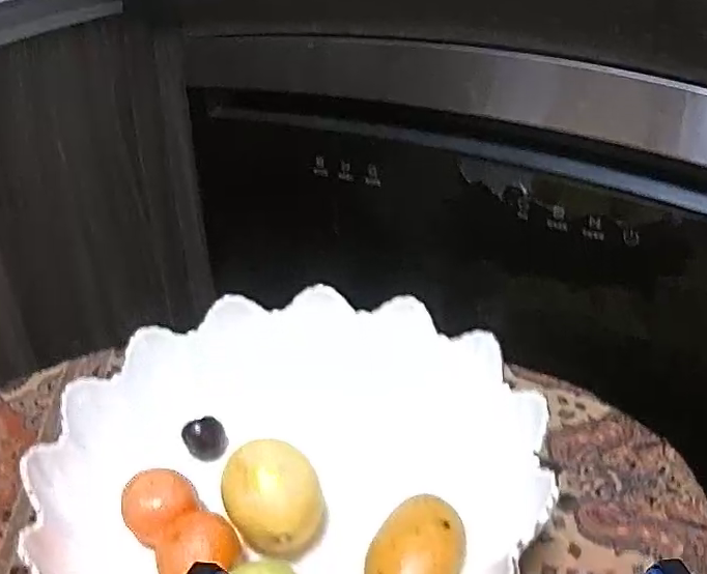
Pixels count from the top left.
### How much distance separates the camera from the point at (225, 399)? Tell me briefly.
41.4 cm or so.

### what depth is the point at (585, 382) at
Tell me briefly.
Looks like 49.6 cm.

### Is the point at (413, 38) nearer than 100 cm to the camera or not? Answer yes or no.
yes

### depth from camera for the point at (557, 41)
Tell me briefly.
Roughly 39.5 cm from the viewpoint.

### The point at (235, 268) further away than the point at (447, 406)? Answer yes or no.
yes

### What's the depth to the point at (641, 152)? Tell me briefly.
Roughly 39.3 cm.

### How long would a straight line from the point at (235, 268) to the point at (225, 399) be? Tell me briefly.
Estimated: 30.6 cm.

